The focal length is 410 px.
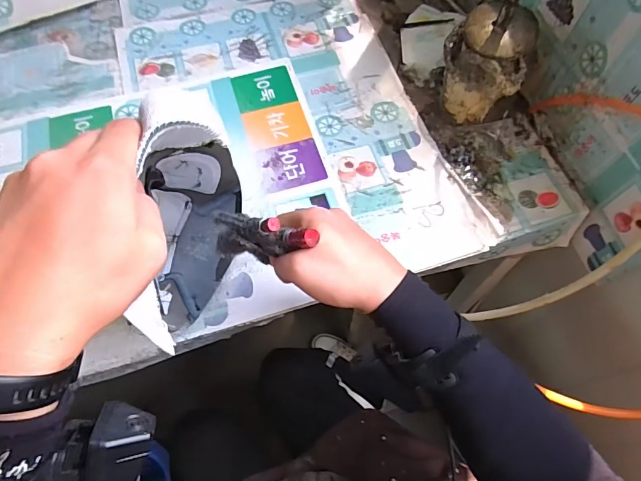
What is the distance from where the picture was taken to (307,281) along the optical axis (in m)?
0.32

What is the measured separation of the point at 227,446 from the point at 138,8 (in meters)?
0.74

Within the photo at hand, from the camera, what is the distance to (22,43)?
684mm

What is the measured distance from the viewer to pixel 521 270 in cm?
66.7

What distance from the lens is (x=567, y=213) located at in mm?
516

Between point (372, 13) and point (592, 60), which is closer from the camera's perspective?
point (592, 60)

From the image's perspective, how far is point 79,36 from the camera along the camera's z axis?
696 millimetres

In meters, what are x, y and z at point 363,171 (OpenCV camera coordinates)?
(0.058, -0.091, 0.554)

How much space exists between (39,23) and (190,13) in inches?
9.70

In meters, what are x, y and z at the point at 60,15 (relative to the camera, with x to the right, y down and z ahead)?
(-0.432, -0.371, 0.718)

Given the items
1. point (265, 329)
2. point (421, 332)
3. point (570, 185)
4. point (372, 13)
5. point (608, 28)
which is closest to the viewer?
point (421, 332)

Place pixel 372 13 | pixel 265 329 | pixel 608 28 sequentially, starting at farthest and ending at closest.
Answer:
pixel 265 329 → pixel 372 13 → pixel 608 28

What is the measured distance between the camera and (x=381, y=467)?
1.785ft

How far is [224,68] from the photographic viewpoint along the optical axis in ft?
2.13

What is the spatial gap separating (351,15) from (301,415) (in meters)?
0.68

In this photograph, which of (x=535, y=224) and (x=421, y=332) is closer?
(x=421, y=332)

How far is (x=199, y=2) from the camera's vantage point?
2.396 feet

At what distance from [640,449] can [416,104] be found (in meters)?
0.60

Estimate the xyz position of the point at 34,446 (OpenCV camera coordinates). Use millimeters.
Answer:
(-131, 95, 188)

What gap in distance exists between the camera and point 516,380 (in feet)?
1.06

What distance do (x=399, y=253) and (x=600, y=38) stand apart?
1.086ft

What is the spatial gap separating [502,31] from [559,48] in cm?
10.6

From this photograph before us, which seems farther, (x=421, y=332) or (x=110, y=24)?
(x=110, y=24)
